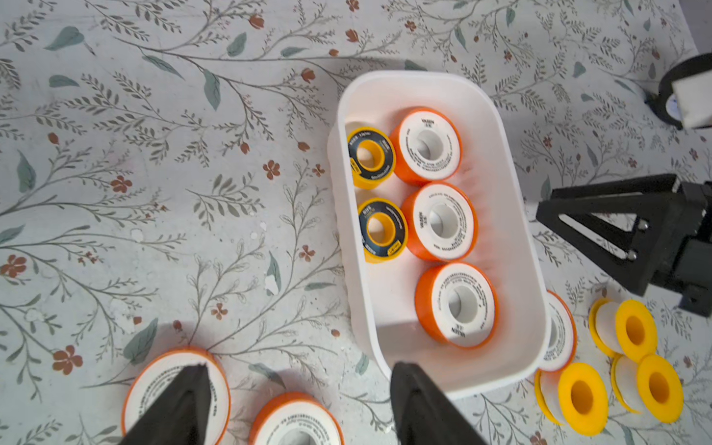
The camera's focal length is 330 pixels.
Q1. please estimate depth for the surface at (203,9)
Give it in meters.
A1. 0.291 m

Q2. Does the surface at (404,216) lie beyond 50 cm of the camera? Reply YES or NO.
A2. NO

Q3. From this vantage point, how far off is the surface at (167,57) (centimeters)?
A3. 27.1 cm

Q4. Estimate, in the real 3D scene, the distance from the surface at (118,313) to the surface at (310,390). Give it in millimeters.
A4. 161 mm

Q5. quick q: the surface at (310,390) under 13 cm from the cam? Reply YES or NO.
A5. NO

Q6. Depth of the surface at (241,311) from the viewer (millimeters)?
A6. 266 mm

